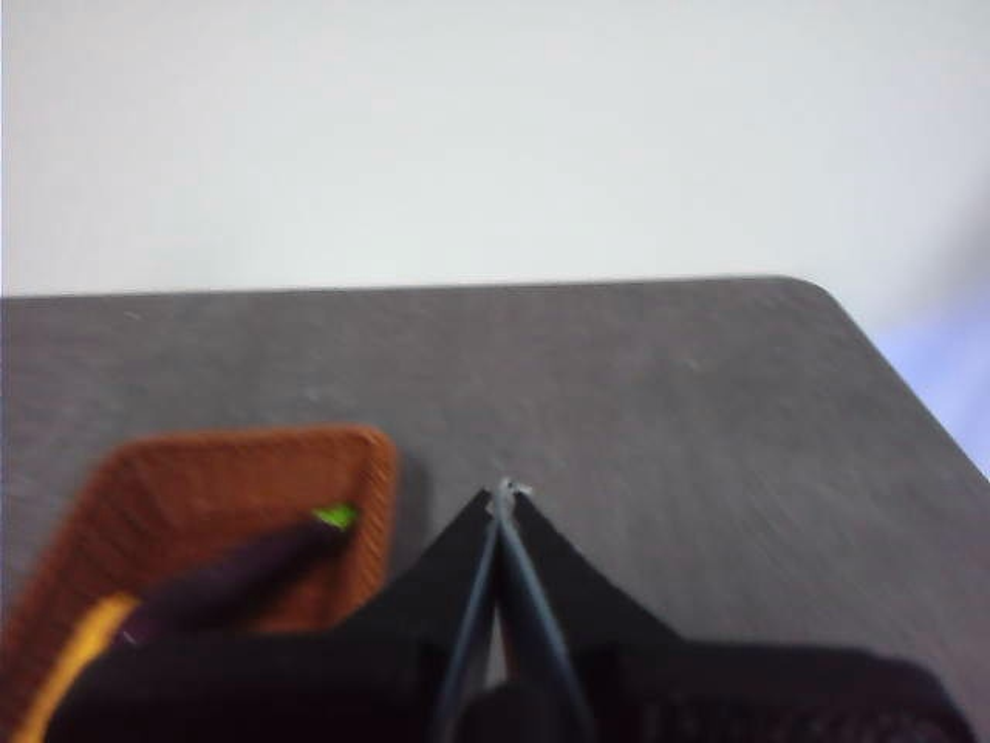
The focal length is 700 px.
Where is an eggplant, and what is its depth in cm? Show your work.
Location: (208, 596)
Endpoints: (112, 643), (352, 527)
Apparent size = sqrt((352 - 112)^2 + (643 - 527)^2) = 267 px
True size: about 15.5 cm
Distance = focal length * true size / apparent size = 700 * 15.5 / 267 = 40.6 cm
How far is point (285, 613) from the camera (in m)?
0.43
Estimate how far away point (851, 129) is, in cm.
70.3
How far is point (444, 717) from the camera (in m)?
0.08
